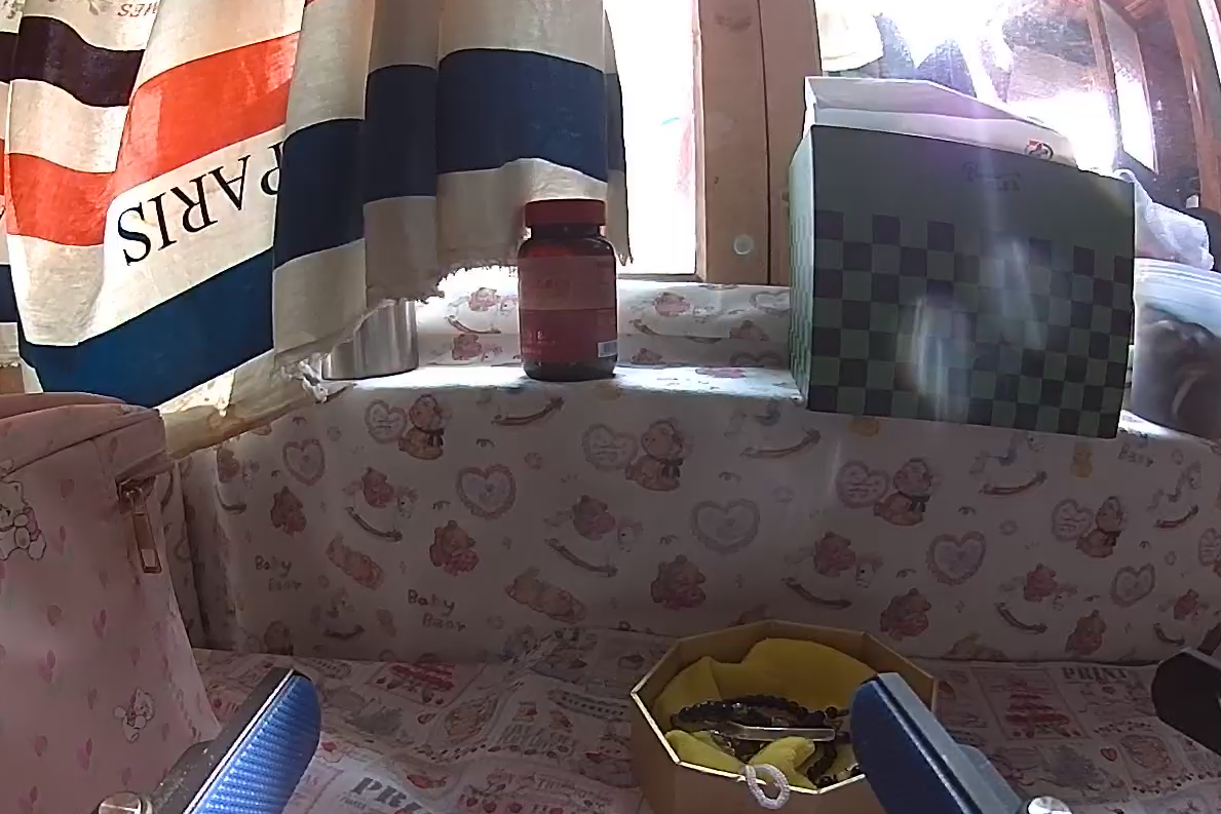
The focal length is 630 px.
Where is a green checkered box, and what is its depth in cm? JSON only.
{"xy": [962, 280], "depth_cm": 23.6}
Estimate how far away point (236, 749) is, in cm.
7.9
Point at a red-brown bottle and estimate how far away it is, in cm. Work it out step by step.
Position in the image: (569, 262)
Endpoints: (518, 291), (616, 289)
Apparent size = sqrt((616 - 518)**2 + (291 - 289)**2) = 98 px
Real size ~ 5.4 cm
Distance = focal length * real size / apparent size = 630 * 5.4 / 98 = 34.7 cm
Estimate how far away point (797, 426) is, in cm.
30.1
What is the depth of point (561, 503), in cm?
34.7
